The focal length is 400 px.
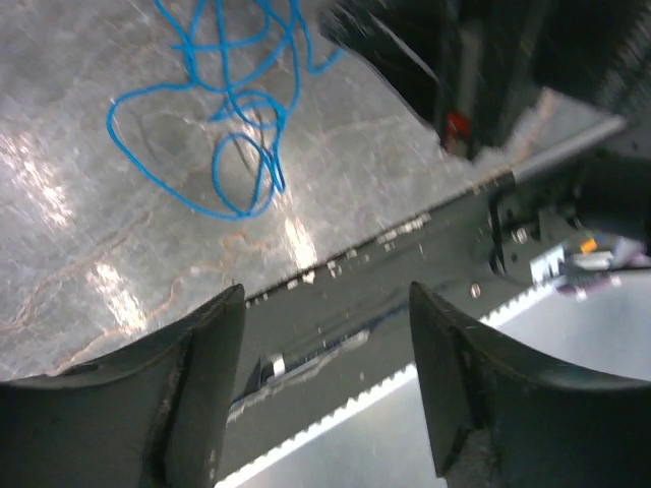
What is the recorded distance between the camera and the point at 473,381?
84 millimetres

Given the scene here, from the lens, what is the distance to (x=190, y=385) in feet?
0.301

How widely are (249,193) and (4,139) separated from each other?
11.1cm

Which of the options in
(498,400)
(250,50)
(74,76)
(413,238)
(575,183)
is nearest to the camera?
(498,400)

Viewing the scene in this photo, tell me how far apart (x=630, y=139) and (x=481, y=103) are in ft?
0.988

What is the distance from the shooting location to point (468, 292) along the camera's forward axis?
1.033 ft

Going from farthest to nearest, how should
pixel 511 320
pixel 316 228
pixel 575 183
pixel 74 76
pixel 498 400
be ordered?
pixel 511 320, pixel 575 183, pixel 316 228, pixel 74 76, pixel 498 400

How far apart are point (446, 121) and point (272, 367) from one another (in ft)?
0.638

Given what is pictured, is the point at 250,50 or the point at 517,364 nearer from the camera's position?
the point at 517,364

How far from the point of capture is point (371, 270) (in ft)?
0.896

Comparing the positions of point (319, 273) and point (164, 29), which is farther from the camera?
point (319, 273)

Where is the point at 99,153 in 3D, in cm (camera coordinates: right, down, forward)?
(-11.1, -4.4, 18.9)

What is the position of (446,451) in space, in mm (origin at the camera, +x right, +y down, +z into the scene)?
(30, 54, 104)

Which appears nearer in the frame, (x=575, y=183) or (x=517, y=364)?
(x=517, y=364)

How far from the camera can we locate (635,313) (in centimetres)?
43.2

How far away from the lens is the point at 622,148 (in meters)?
0.326

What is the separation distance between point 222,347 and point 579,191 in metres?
0.305

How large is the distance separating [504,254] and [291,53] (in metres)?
0.213

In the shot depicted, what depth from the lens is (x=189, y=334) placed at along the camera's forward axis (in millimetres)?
97

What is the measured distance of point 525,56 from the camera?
0.093m

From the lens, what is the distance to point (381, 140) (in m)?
0.247

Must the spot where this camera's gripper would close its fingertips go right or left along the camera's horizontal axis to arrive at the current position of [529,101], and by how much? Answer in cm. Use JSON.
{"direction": "right", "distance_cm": 5.9}

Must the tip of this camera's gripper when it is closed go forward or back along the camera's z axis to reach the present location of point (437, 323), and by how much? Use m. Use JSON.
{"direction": "back", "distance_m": 0.038}

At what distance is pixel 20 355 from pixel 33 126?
115 millimetres

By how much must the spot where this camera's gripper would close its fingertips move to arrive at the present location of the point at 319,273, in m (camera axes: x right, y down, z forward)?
(-0.005, -0.001, 0.109)

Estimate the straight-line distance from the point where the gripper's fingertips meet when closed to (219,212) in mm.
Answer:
100

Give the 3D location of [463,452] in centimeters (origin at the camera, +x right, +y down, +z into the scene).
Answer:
(3.0, 4.8, 9.1)
